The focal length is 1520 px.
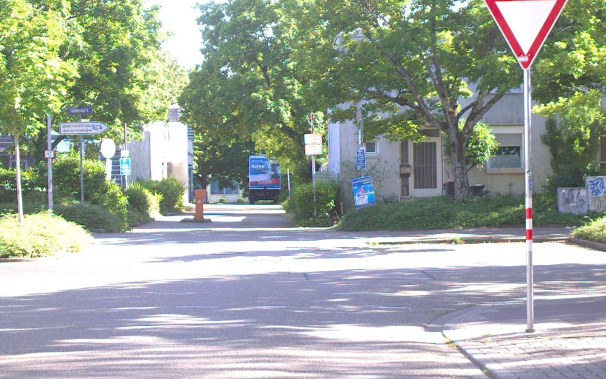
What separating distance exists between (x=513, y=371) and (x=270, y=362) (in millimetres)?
2101

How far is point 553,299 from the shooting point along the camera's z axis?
62.9ft

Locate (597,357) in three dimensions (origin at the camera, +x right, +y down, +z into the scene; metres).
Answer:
(2.42, 1.37, 12.49)

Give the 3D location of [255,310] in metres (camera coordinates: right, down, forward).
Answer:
(-0.55, 1.40, 17.60)

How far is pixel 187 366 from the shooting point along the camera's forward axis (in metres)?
12.5

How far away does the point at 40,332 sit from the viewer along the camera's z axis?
15.6 metres

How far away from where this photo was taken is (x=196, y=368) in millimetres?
12455

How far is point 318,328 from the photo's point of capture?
15.5 meters

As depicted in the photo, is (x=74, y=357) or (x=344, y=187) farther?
(x=344, y=187)

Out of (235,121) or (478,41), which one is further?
(235,121)

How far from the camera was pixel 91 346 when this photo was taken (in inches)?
557

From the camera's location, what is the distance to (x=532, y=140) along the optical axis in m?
52.1

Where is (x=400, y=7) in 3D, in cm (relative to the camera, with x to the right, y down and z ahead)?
(272, -506, 4261)

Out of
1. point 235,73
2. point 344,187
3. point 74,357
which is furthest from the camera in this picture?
point 235,73

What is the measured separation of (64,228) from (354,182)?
63.4ft

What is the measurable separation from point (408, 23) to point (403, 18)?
5557 millimetres

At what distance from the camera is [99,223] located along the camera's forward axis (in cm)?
4133

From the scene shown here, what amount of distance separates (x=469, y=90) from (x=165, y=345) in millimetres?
31387

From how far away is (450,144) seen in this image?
5235 centimetres

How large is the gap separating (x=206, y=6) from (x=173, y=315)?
197ft

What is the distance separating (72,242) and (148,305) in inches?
586

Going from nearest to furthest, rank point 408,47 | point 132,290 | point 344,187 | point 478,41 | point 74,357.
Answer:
point 74,357 → point 132,290 → point 408,47 → point 478,41 → point 344,187

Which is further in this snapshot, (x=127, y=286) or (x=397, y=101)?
(x=397, y=101)
